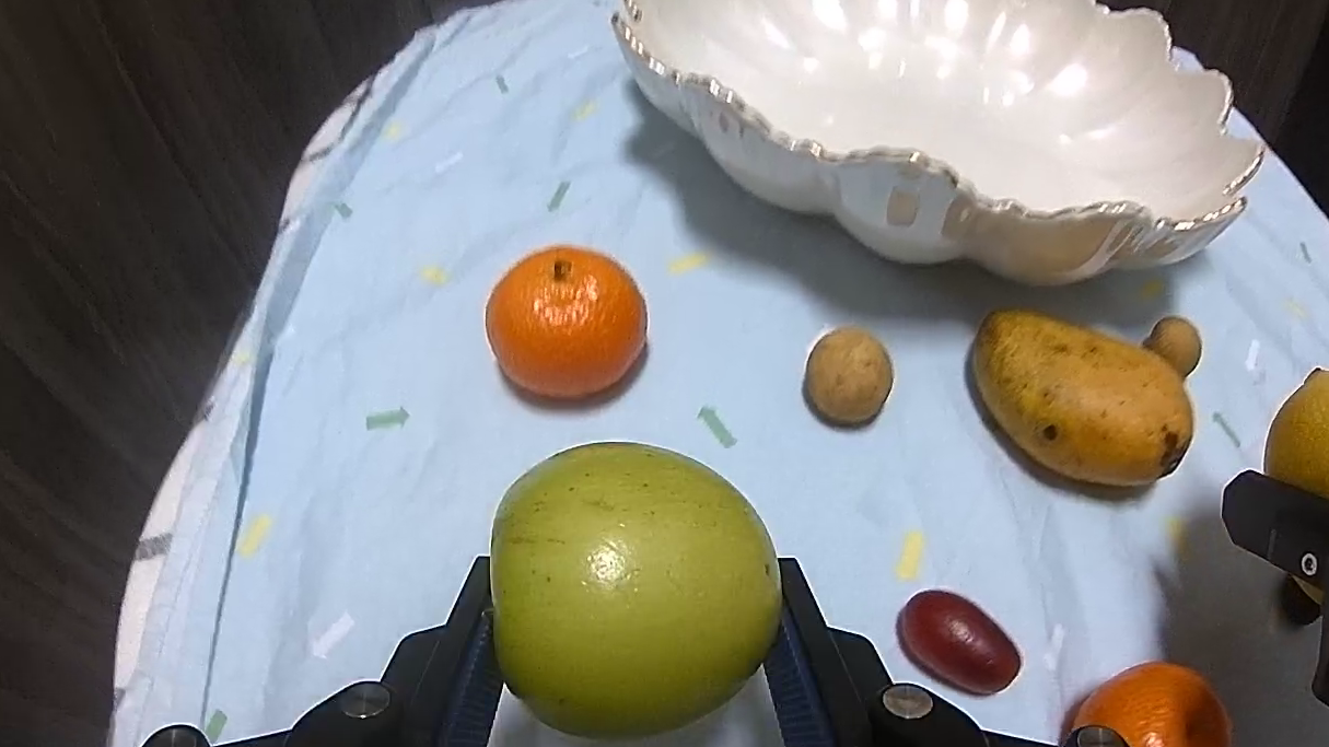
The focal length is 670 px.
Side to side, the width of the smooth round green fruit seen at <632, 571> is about 0.041 m.
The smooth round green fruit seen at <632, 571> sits 0.085 m from the camera.
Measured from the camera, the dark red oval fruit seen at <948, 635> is 0.139 m away.
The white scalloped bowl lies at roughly 0.282 m from the camera.
